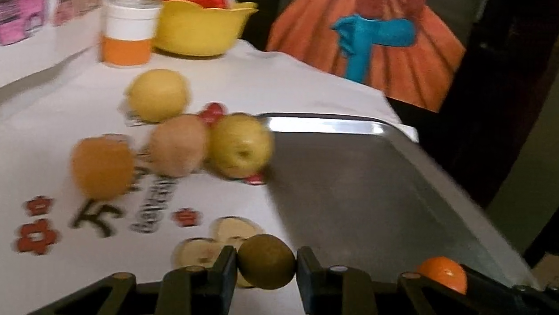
Prompt: Do you know how wide the green-yellow apple is in metres? Return JSON.
Response: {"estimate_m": 0.050}

Prompt: Tell which is farther away: the tray or the green-yellow apple. Return JSON.
Response: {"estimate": "tray"}

Prompt: How far away from the viewer does the green fruit located at (266, 263) sit in metres? Return JSON.
Response: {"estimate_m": 0.138}

